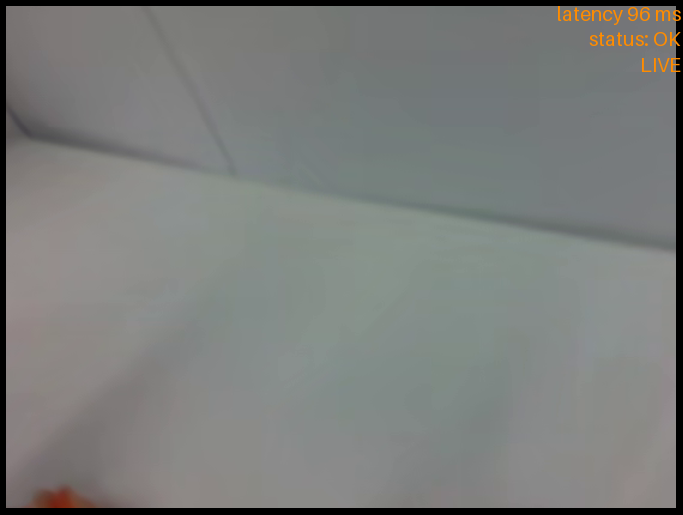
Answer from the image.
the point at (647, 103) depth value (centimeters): 34.1
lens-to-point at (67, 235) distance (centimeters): 68.7
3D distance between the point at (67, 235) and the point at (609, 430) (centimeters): 52.5
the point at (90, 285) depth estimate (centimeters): 60.6
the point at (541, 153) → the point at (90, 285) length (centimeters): 38.5
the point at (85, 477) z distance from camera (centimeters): 44.4
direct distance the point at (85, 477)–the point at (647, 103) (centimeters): 37.6
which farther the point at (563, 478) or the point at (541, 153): point at (541, 153)
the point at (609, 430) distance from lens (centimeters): 33.8
